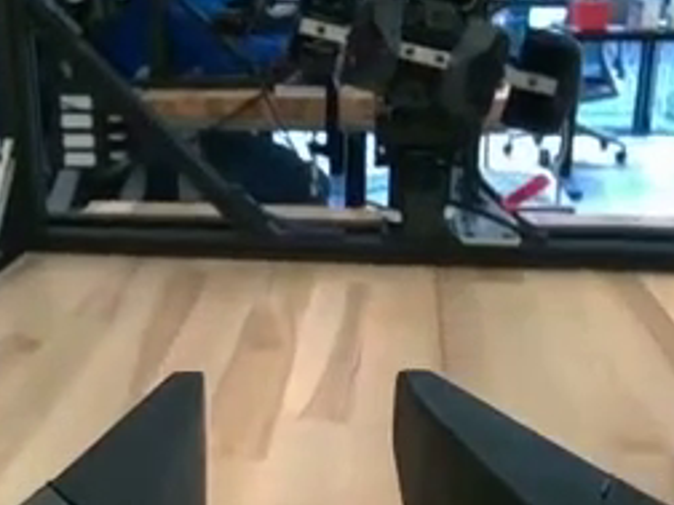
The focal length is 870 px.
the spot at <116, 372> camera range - 54.6 cm.
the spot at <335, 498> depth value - 42.3 cm.
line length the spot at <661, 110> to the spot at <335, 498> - 401.7 cm.
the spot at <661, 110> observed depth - 409.7 cm.
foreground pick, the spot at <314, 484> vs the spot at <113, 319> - The spot at <314, 484>.
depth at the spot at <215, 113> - 171.9 cm.
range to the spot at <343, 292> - 69.2 cm.
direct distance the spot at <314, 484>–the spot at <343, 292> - 27.3 cm.
